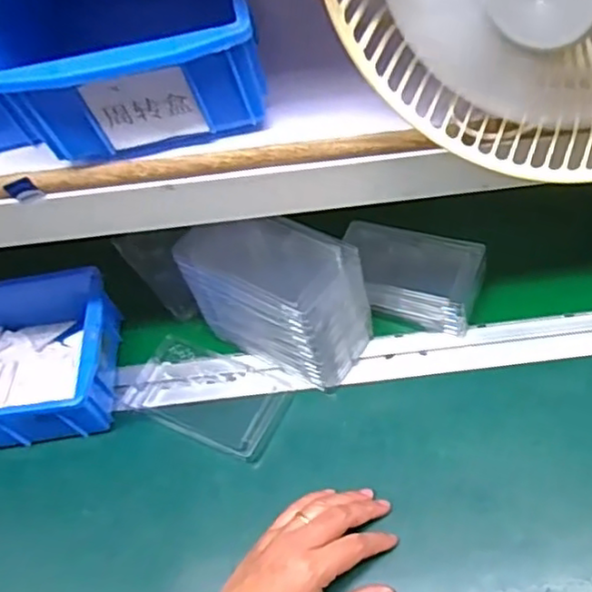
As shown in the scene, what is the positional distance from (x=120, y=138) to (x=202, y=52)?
79 millimetres

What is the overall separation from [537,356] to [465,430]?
0.093 m

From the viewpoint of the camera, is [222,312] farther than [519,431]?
Yes

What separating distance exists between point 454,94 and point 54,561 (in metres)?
0.450

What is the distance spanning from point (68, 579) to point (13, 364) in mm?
198

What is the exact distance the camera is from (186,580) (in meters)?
0.514

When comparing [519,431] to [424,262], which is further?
[424,262]

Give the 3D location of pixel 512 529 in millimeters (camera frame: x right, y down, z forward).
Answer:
(167, 181, 467)

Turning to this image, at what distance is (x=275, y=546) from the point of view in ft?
1.513

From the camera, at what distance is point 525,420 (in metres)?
0.513

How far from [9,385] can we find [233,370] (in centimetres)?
18.7

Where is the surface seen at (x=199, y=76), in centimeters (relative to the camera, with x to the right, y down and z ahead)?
(-4.4, -10.9, 37.6)

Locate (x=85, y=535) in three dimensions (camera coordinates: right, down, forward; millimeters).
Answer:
(-158, 193, 543)

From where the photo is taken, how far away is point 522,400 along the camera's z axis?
1.719 ft

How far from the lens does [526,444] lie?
1.645 ft

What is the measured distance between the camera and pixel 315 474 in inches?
20.65

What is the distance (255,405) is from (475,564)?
0.725 feet

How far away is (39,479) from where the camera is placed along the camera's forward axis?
1.894 feet

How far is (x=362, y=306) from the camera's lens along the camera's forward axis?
0.551 m

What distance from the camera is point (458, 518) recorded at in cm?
48.2
